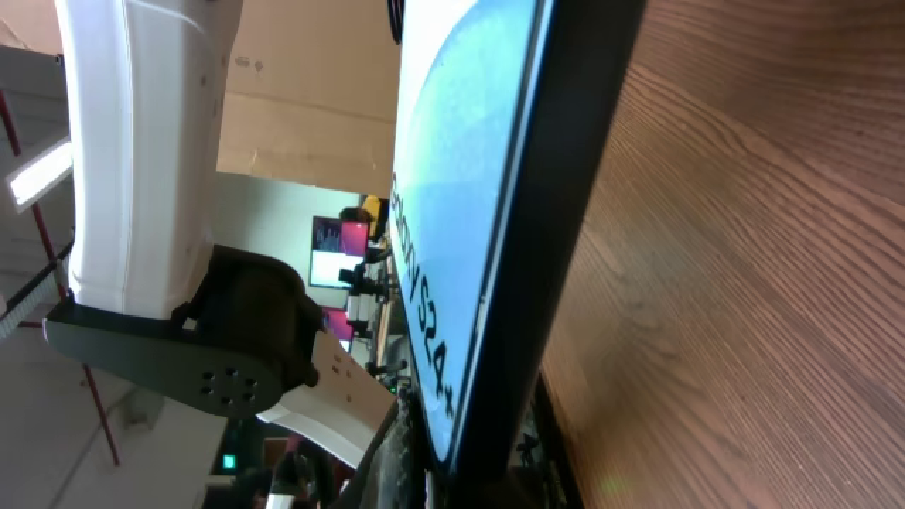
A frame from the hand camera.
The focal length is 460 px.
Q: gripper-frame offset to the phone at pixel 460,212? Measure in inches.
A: right by 0.1 inches, up by 2.1 inches, back by 0.8 inches
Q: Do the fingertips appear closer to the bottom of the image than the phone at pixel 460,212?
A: yes
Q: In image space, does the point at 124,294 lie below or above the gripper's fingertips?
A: above
